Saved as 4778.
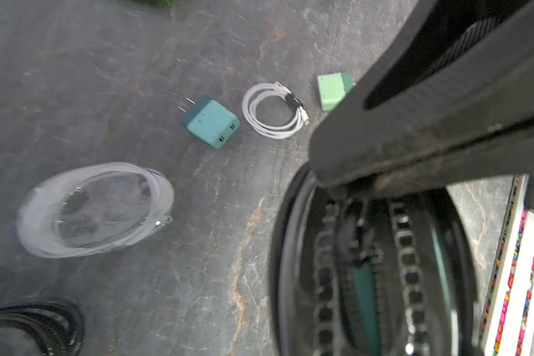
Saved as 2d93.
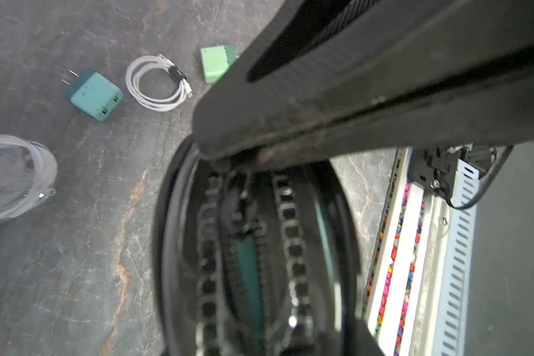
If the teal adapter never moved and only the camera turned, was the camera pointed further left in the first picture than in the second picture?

yes

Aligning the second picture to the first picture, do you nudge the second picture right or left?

right

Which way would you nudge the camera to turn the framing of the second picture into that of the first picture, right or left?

left

